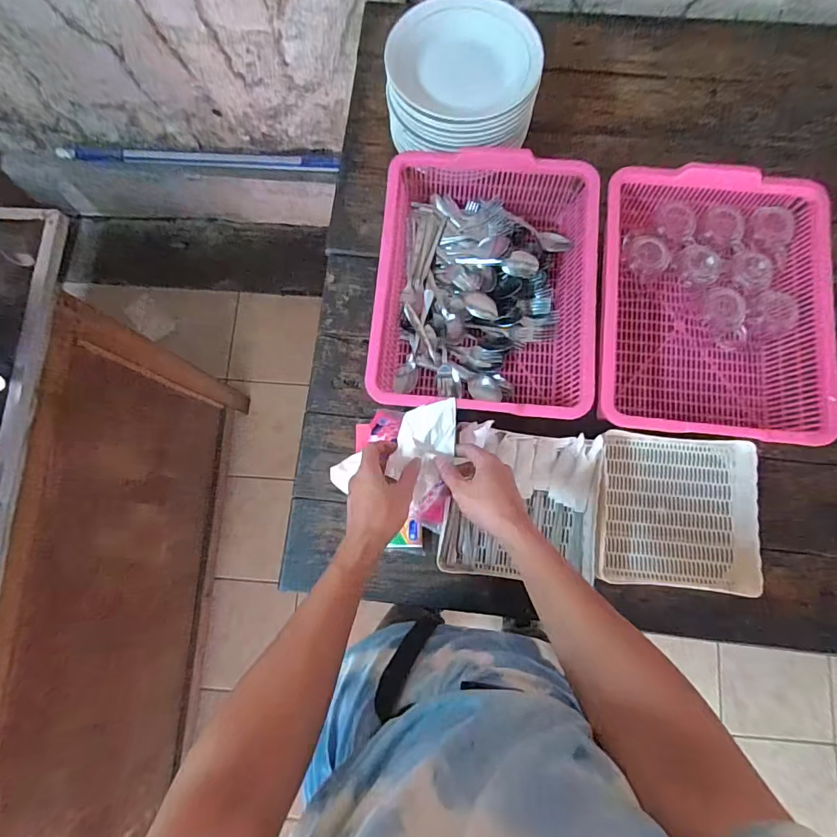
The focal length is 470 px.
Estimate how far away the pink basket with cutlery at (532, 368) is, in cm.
71.4
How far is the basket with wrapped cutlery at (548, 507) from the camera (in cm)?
67.7
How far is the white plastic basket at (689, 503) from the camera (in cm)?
67.9
